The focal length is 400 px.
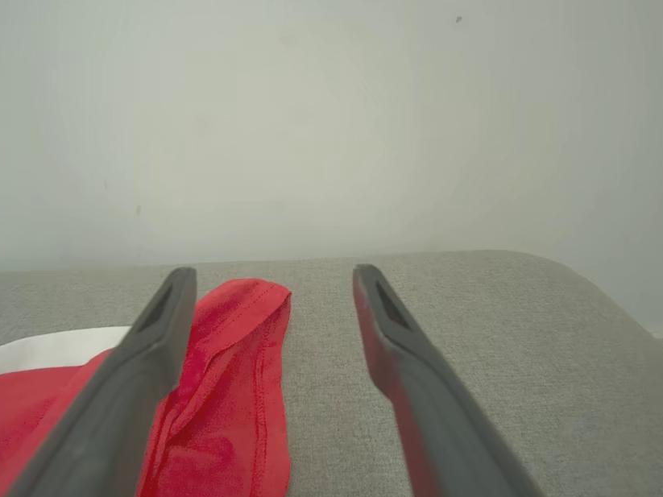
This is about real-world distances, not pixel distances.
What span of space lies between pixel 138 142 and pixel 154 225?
0.350 feet

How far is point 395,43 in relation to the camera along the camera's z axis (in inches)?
17.04

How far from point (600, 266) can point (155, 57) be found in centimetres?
62.0

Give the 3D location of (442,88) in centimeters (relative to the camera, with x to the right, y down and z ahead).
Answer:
(12.1, -17.5, 45.7)

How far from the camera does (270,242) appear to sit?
520 mm

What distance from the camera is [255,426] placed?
0.215m

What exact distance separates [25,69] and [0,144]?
9.8 centimetres

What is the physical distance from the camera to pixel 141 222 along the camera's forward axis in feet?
1.620

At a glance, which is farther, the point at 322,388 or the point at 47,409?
the point at 322,388

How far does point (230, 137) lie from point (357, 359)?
30.7 cm

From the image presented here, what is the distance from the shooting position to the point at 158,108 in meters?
0.436

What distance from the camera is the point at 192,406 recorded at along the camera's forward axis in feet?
0.686

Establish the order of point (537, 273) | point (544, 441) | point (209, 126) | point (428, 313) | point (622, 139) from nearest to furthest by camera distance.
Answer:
point (544, 441)
point (428, 313)
point (537, 273)
point (209, 126)
point (622, 139)

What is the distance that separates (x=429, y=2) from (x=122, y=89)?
33.7cm

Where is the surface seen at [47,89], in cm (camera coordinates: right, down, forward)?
(-31.7, -18.0, 41.5)

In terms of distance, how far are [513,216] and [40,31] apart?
0.586 metres

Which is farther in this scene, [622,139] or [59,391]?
[622,139]

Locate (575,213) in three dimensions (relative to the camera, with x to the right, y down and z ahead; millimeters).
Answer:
(309, -44, 535)

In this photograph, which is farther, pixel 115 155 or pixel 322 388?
pixel 115 155

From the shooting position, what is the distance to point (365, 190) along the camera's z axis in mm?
500

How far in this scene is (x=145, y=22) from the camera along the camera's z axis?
0.399m

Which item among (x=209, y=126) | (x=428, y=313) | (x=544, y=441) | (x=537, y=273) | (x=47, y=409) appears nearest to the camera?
(x=47, y=409)

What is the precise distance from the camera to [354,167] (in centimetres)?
48.7
